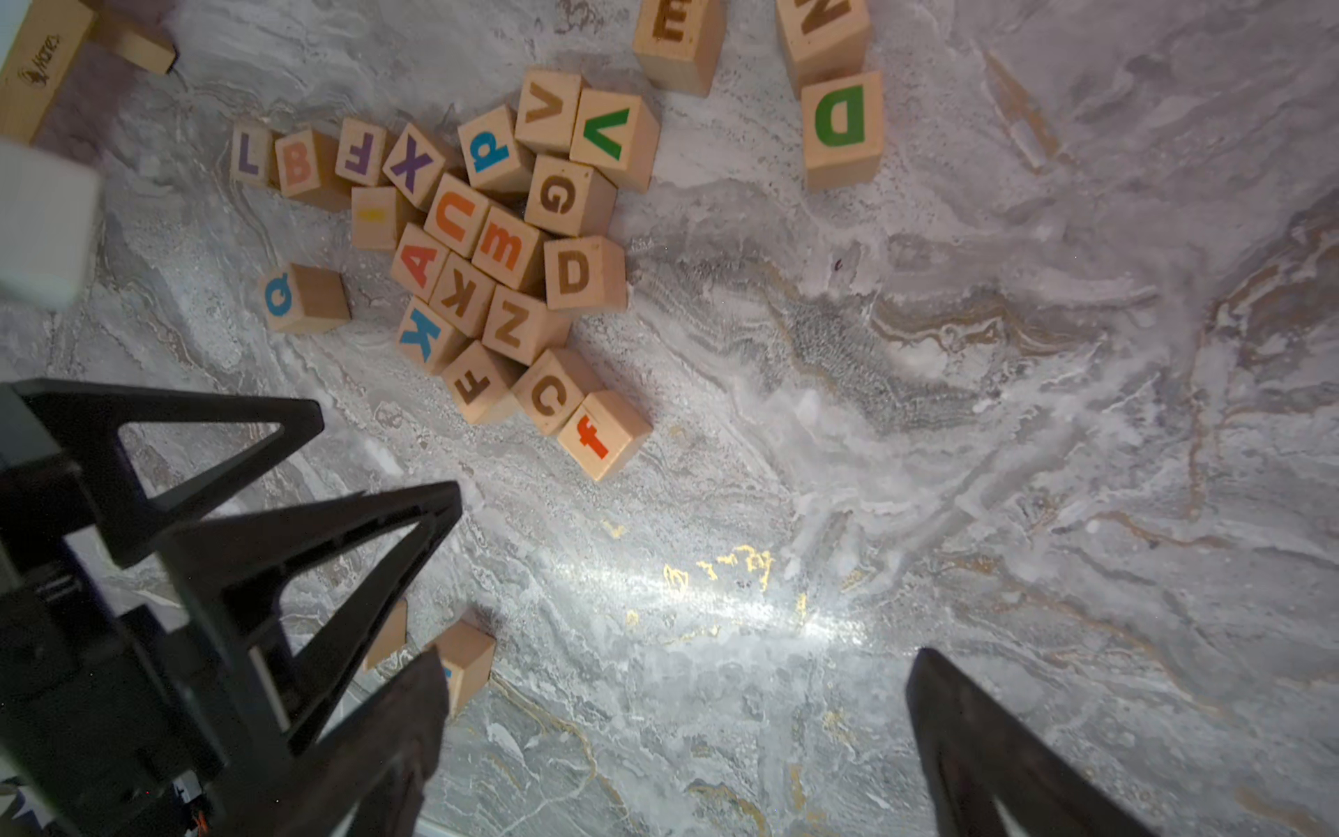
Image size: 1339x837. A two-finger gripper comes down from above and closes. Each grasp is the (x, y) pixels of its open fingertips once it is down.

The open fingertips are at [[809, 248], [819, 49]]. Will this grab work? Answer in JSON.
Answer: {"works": false, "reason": "blocked"}

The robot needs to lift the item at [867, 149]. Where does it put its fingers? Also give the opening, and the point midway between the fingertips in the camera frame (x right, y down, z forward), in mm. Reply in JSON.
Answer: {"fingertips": [[779, 157], [902, 137]], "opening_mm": 50, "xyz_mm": [73, -106, 204]}

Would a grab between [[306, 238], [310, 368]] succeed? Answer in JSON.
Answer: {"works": true}

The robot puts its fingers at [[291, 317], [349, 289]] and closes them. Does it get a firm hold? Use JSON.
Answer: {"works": true}

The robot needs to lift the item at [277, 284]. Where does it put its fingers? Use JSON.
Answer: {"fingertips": [[296, 255], [348, 348]]}

